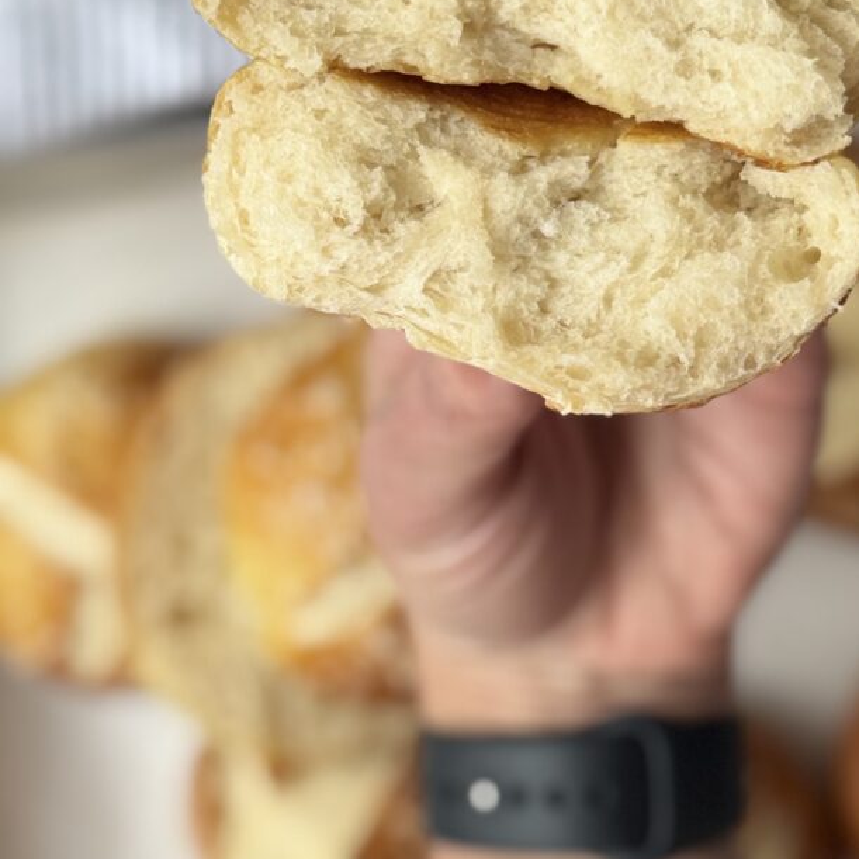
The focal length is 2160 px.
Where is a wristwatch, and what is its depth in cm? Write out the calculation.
Position in the image: (588, 789)
Opposite edges: (426, 792), (743, 783)
Apparent size = √((743 − 426)² + (792 − 783)²) = 317 px
Actual size ≈ 6.3 cm
Distance = focal length × actual size ÷ apparent size = 2160 × 6.3 ÷ 317 = 42.9 cm
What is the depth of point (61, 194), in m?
0.57
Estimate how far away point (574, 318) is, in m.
0.32
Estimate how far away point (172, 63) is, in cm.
53.5
